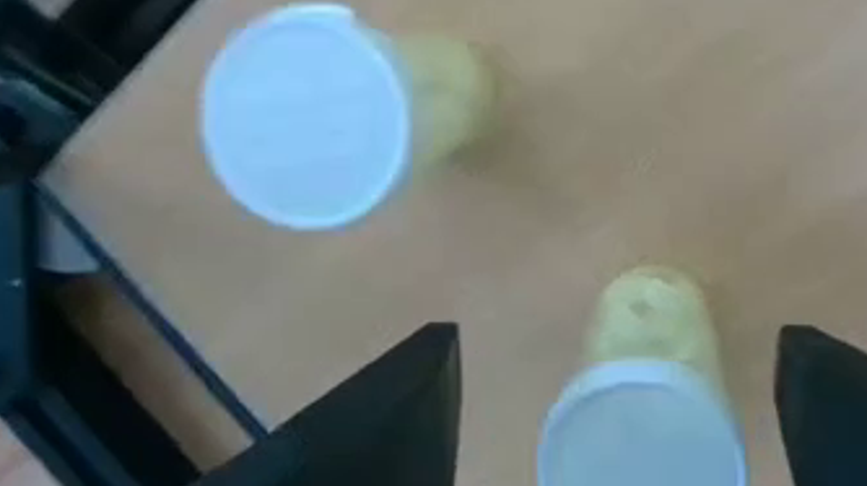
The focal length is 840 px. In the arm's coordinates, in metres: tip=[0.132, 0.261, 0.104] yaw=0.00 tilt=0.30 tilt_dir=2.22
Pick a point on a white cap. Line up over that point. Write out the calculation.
White cap: at (645, 482)
Going straight down, the gripper lands at: (622, 359)
Offset right in the image ~ 0.004 m
Offset up in the image ~ -0.013 m
Image right, in the arm's axes = (cos(yaw), sin(yaw)) = (cos(0.00), sin(0.00)) = (1.000, 0.000)
Image up, in the arm's axes = (-sin(yaw), cos(yaw)) = (0.000, 1.000)
Move = offset right * image right + offset up * image up = 0.004 * (1.000, 0.000) + (-0.013) * (0.000, 1.000) = (0.004, -0.013) m
Goal = tip + move = (0.132, 0.261) + (0.004, -0.013) = (0.136, 0.248) m
Distance to move = sqrt(0.004**2 + (-0.013)**2) = 0.014 m
Lined up before moving (within 0.02 m)? 0.014 < 0.02, so yes
